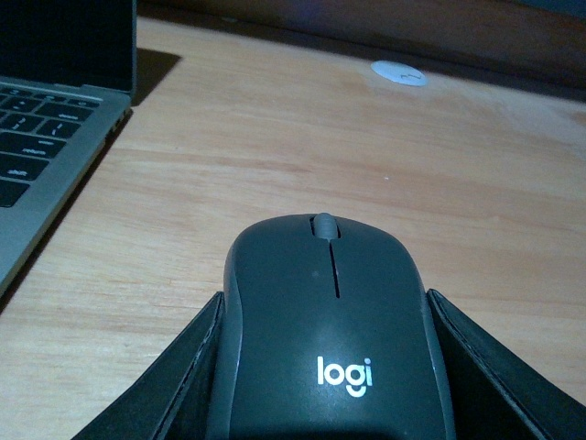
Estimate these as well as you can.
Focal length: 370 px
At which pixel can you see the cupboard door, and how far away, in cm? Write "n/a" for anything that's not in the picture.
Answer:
n/a
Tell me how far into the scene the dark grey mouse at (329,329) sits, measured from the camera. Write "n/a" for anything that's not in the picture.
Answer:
8.0cm.
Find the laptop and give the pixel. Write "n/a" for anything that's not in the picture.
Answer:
(46,137)
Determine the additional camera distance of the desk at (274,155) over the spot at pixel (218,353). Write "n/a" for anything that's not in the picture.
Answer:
15.5cm.
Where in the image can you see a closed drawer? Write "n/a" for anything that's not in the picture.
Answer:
n/a
